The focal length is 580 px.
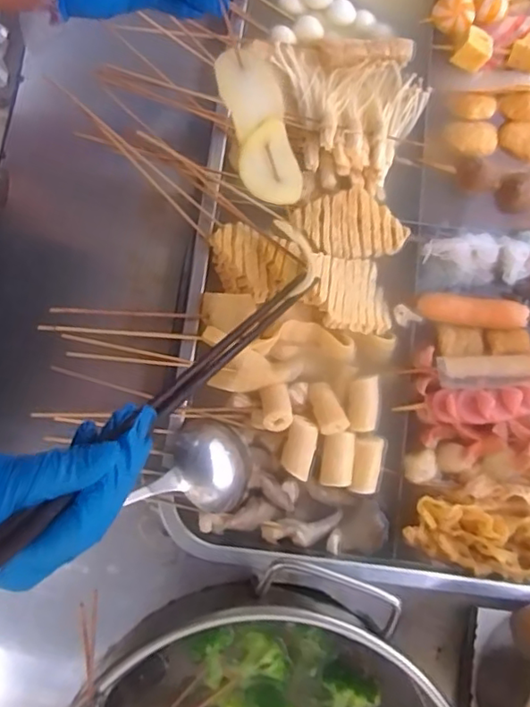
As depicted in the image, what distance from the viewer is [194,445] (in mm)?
458

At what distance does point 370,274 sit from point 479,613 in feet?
0.905

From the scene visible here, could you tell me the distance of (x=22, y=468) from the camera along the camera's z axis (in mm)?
295

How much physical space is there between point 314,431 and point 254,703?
197 mm

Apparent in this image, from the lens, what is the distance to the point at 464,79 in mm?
530

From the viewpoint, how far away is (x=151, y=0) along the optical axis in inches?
15.24

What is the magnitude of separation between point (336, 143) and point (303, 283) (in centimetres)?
13.0

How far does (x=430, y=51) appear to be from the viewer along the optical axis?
0.521m

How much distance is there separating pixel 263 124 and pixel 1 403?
0.307 metres

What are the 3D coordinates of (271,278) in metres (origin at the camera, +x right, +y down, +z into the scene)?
(0.003, -0.072, 0.483)

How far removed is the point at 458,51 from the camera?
1.672 feet

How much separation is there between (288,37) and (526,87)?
22.8 cm

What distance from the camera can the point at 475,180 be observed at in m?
0.510

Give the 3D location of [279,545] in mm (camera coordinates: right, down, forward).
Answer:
(8, 140, 482)

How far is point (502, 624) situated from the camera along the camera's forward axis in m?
0.484

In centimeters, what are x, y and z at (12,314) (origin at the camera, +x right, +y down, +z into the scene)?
(-22.1, -4.2, 48.9)

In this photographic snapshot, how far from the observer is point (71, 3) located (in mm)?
358

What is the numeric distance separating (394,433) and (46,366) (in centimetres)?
30.1
